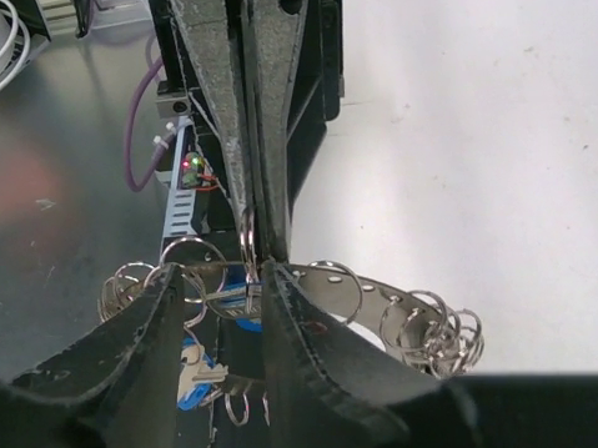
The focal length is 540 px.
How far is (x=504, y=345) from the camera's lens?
1.447ft

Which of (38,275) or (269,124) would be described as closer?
(269,124)

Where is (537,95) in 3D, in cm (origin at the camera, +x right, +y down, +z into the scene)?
(23.1, -12.7, 56.0)

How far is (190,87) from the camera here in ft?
0.619

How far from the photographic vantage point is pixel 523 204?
1.646ft

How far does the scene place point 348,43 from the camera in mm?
637

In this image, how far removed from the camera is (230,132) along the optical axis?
172mm

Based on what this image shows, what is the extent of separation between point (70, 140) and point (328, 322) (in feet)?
1.978

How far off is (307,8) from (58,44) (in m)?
0.662

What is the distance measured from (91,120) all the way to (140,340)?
60.9cm

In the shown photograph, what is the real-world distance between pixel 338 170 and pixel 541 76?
22.5cm

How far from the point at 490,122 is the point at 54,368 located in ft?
1.769

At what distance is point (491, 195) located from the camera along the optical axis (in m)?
0.511

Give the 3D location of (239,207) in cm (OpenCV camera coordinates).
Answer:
(-2.0, -0.5, 17.0)

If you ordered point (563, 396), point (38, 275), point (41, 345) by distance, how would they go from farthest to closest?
point (38, 275) > point (41, 345) > point (563, 396)

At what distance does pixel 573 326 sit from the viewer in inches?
17.44

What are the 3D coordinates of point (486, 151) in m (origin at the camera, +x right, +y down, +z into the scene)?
(0.174, -0.069, 0.535)

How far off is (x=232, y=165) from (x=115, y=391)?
0.371 ft

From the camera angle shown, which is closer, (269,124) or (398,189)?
(269,124)

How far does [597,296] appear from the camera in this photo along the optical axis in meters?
0.453

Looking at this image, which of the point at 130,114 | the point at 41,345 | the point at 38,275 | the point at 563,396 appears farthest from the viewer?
the point at 130,114

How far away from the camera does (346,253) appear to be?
498 millimetres

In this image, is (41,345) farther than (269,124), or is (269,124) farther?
(41,345)
